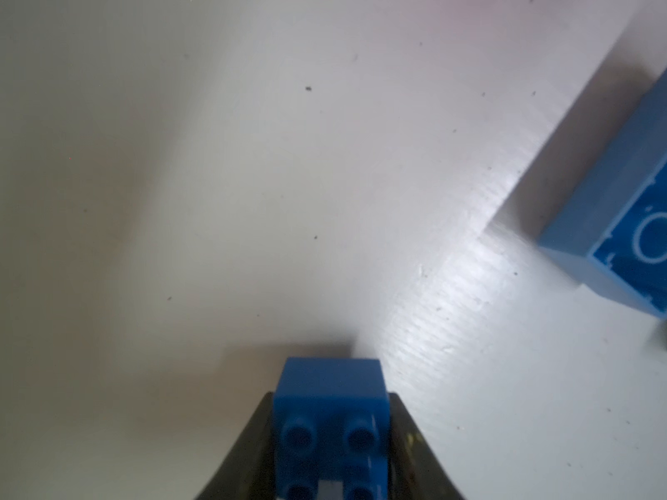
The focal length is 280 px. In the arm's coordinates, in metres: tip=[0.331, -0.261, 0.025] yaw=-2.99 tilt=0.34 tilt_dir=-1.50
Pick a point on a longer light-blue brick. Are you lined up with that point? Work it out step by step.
Longer light-blue brick: pixel (635, 182)
Where the gripper would land: (332, 406)
Gap right in the image ≈ 0.079 m
Gap up in the image ≈ 0.070 m
Image right, in the arm's axes = (cos(yaw), sin(yaw)) = (cos(-2.99), sin(-2.99)) = (-0.989, -0.151)
Image up, in the arm's axes = (-sin(yaw), cos(yaw)) = (0.151, -0.989)
Move = gap right × image right + gap up × image up = 0.079 × (-0.989, -0.151) + 0.070 × (0.151, -0.989) = (-0.068, -0.081) m
New position = tip + move = (0.331, -0.261) + (-0.068, -0.081) = (0.263, -0.342) m
Distance to move = √((-0.068)² + (-0.081)²) = 0.106 m
Lined up (within 0.02 m)? 0.106 ≥ 0.02, so no
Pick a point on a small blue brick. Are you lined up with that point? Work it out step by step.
Small blue brick: pixel (330, 416)
Where the gripper would land: (332, 406)
Gap right in the image ≈ -0.001 m
Gap up in the image ≈ 0.012 m (as if seen from straight overhead; perspective puts the point's pixel below the landing spot)
Image right, in the arm's axes = (cos(yaw), sin(yaw)) = (cos(-2.99), sin(-2.99)) = (-0.989, -0.151)
Image up, in the arm's axes = (-sin(yaw), cos(yaw)) = (0.151, -0.989)
Move = gap right × image right + gap up × image up = -0.001 × (-0.989, -0.151) + 0.012 × (0.151, -0.989) = (0.003, -0.012) m
New position = tip + move = (0.331, -0.261) + (0.003, -0.012) = (0.334, -0.273) m
Distance to move = √(0.003² + (-0.012)²) = 0.012 m
Lined up (within 0.02 m)? 0.012 < 0.02, so yes
